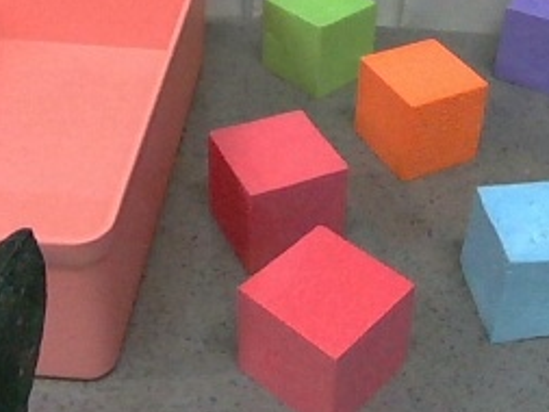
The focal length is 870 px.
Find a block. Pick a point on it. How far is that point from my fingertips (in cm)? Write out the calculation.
Where the fingertips would meet: pixel (407, 263), depth ~ 10.2 cm
Block: pixel (324, 311), depth ~ 38.9 cm
Ahead = object depth - fingertip depth = 38.9 - 10.2 = 28.7 cm
Right of the fingertips ~ -0.8 cm
Down from the fingertips ~ 7.3 cm
Straight-line distance = sqrt(ahead**2 + right**2 + down**2) = sqrt(28.7**2 + (-0.8)**2 + 7.3**2) = 29.6 cm
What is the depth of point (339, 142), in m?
0.593
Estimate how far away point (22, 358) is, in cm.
9.3
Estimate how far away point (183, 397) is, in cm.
41.4
